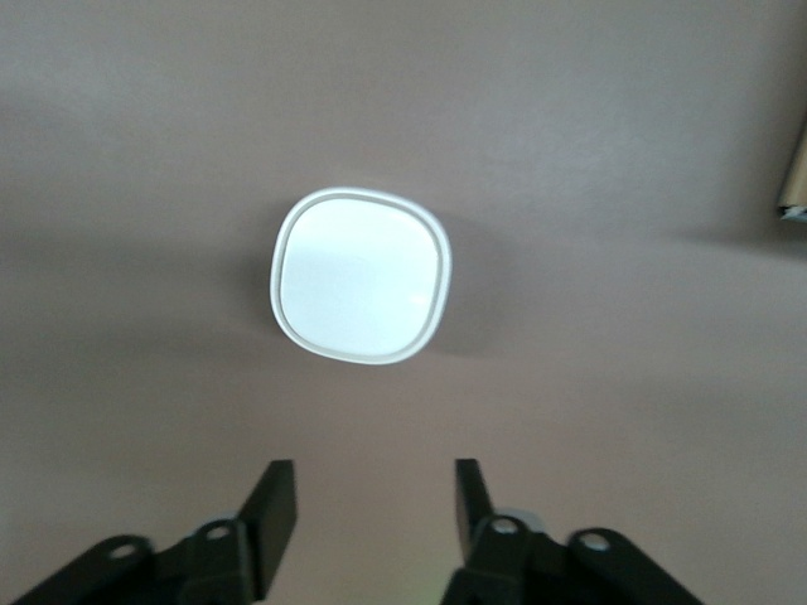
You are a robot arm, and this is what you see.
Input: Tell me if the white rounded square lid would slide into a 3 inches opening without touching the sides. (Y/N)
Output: N.
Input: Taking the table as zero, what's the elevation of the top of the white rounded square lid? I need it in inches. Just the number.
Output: 5.2
